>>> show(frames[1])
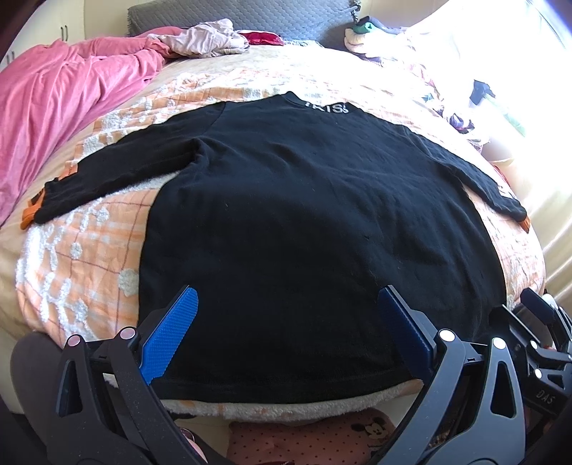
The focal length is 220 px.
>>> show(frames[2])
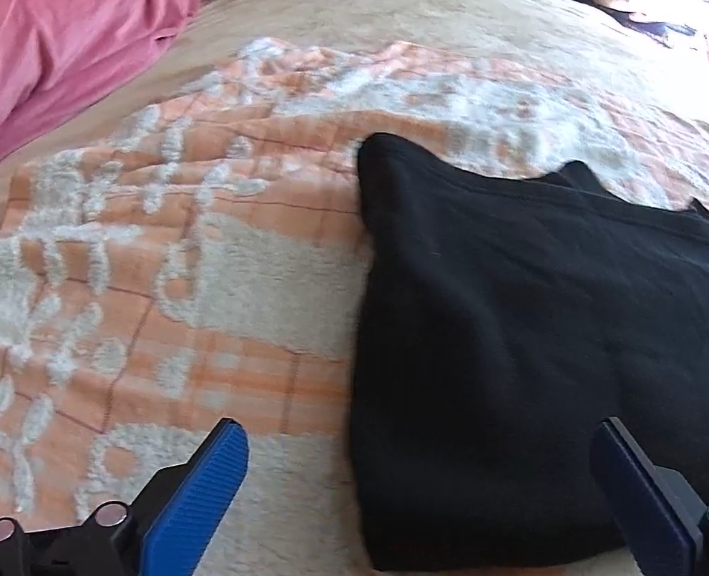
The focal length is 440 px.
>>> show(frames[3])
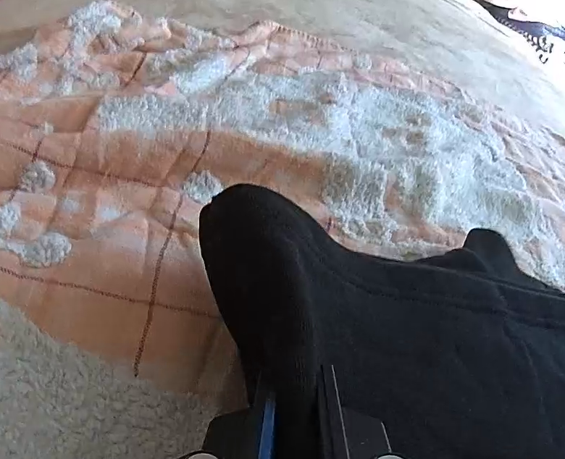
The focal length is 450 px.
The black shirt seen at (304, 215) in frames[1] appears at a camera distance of 7 inches.
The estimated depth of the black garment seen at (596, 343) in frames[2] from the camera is 7 inches.
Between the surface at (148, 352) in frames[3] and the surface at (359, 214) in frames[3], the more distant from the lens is the surface at (359, 214) in frames[3].
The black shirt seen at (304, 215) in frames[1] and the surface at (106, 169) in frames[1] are 11 inches apart.
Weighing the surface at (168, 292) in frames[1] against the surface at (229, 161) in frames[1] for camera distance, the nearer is the surface at (168, 292) in frames[1].
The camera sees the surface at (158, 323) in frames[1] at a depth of 3 inches.
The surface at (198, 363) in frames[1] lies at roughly 5 inches from the camera.
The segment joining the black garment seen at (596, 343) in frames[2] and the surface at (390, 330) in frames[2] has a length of 4 inches.
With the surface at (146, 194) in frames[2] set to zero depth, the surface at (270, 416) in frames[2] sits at -3 inches.
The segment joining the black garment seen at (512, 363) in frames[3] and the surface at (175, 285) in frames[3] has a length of 6 inches.
